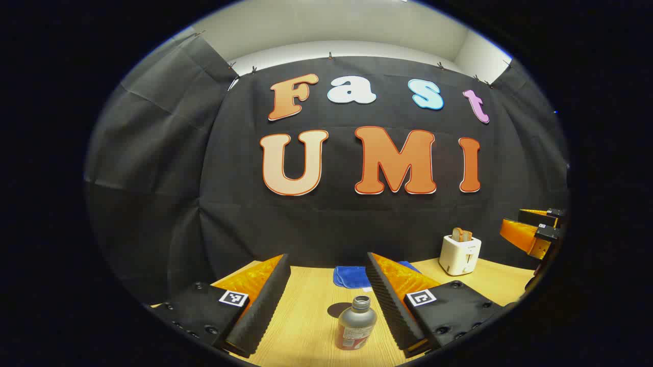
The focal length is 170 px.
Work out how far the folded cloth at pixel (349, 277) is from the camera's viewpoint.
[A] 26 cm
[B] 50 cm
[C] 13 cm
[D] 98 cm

B

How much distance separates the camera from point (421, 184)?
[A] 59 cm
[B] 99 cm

A

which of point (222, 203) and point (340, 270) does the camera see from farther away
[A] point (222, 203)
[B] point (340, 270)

A

